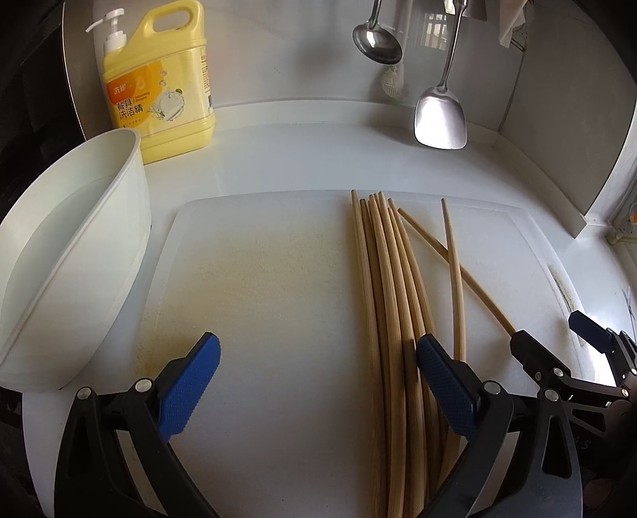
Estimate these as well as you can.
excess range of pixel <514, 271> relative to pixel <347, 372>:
4.7 cm
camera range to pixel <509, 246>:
17.8 cm
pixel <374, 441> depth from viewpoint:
9.1 cm
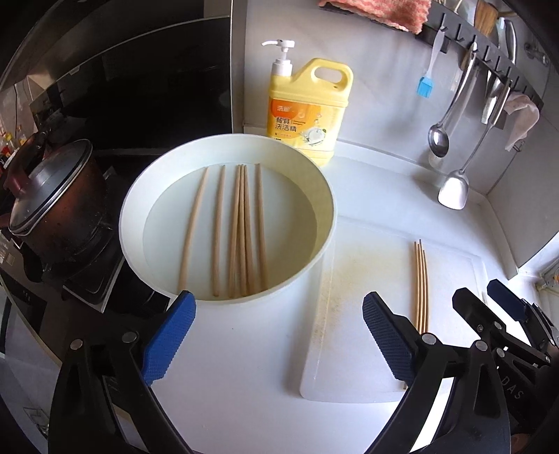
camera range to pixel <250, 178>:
35.2 cm
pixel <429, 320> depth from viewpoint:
24.1 cm
